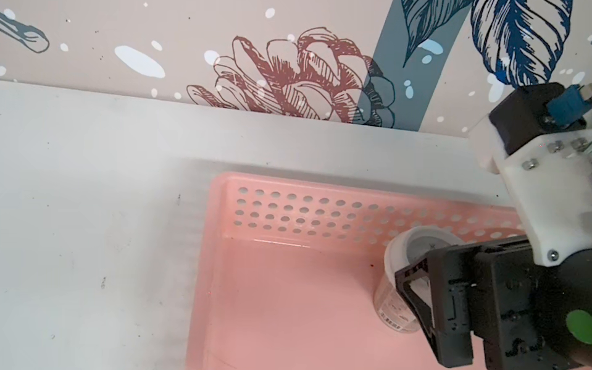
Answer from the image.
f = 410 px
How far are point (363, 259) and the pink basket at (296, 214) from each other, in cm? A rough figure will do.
My estimate is 9 cm.

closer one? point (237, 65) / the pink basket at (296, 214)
The pink basket at (296, 214) is the nearer one.

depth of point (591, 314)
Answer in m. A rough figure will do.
It's about 0.21 m away.

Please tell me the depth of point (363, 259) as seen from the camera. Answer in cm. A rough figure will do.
Its depth is about 44 cm.

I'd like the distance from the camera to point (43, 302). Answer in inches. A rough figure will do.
13 in.

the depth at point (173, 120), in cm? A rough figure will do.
Its depth is about 51 cm.

